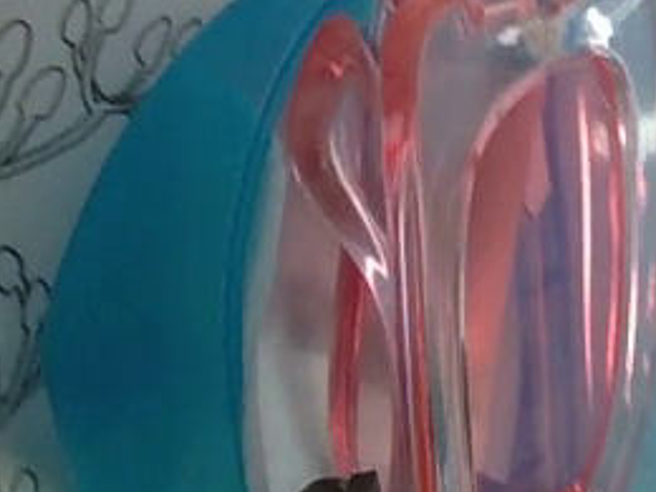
What's the depth to pixel (x=44, y=362)? Answer in cm. Digits only.
Answer:
10.7
What's the depth to pixel (x=624, y=140)? Answer in cm. Digits only.
Answer:
10.5
What's the depth to pixel (x=127, y=102)? Answer in cm. Digits only.
Answer:
10.7
What's the depth to pixel (x=36, y=187)? Answer in cm. Digits only.
Answer:
10.2
